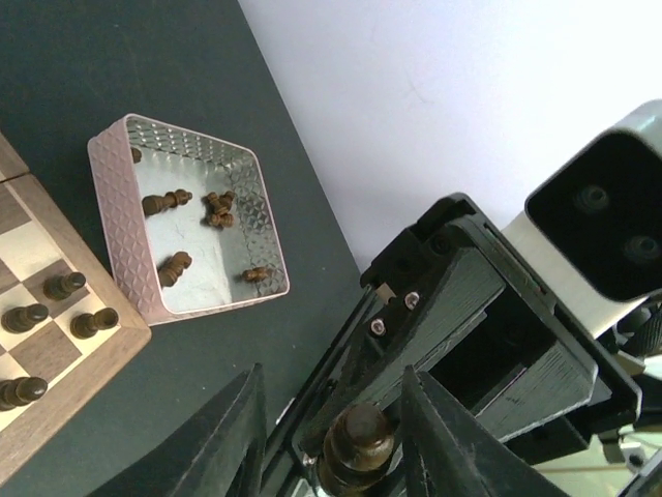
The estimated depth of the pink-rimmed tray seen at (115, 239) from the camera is 32.5 cm.
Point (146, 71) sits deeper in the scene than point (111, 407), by 13.1 cm.
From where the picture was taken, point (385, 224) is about 74.2 cm away.
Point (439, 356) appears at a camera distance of 11.5 cm.
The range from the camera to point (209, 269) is 42.0 cm.
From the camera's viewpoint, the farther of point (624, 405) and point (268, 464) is point (268, 464).
